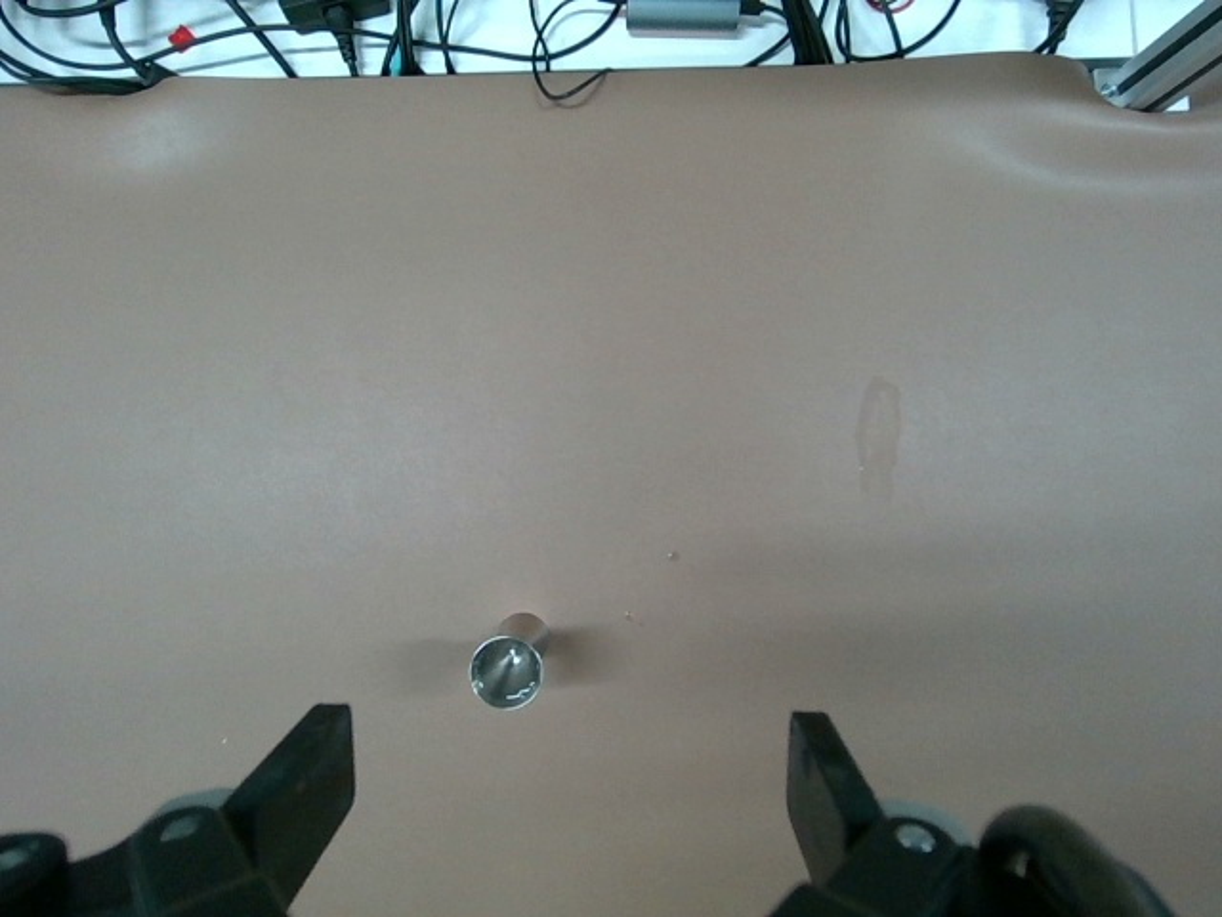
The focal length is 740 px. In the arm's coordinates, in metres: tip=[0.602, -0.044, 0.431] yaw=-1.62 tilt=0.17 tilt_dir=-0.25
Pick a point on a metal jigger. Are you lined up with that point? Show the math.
Metal jigger: pixel (506, 663)
Going straight down, the gripper lands at: (588, 586)
Error right in the picture: about -0.056 m
Error up in the picture: about -0.043 m
Picture right, in the arm's axes = (cos(yaw), sin(yaw)) = (cos(-1.62), sin(-1.62)) = (-0.049, -0.999)
Picture up, in the arm's axes = (-sin(yaw), cos(yaw)) = (0.999, -0.049)
Move = error right * picture right + error up * picture up = -0.056 * (-0.049, -0.999) + (-0.043) * (0.999, -0.049) = (-0.040, 0.058) m
Goal = tip + move = (0.602, -0.044) + (-0.040, 0.058) = (0.562, 0.014) m
Length of the move = sqrt((-0.040)^2 + 0.058^2) = 0.070 m
Lined up (within 0.02 m)? 0.070 >= 0.02, so no
